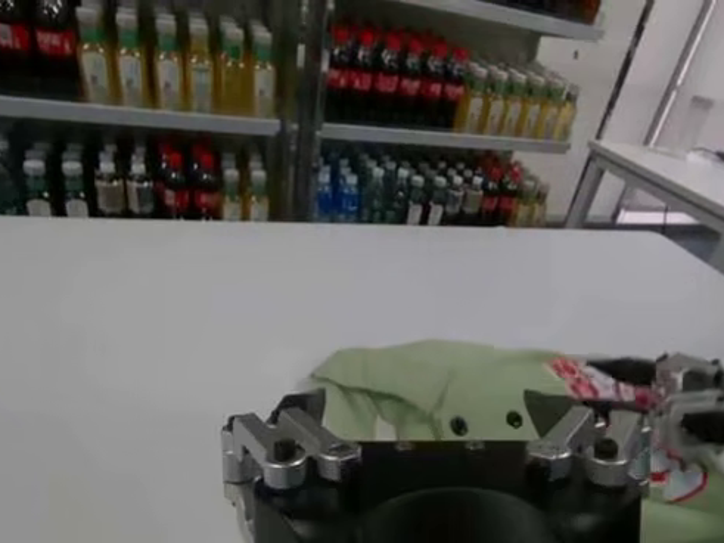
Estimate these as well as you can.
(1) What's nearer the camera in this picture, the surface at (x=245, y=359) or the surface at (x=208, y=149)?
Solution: The surface at (x=245, y=359)
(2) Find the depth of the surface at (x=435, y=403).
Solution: Approx. 382 millimetres
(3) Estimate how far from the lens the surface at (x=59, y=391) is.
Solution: Approx. 370 millimetres
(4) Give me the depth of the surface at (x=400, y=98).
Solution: Approx. 1356 millimetres
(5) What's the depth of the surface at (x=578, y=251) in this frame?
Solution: Approx. 726 millimetres
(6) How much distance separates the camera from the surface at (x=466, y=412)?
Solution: Approx. 374 millimetres
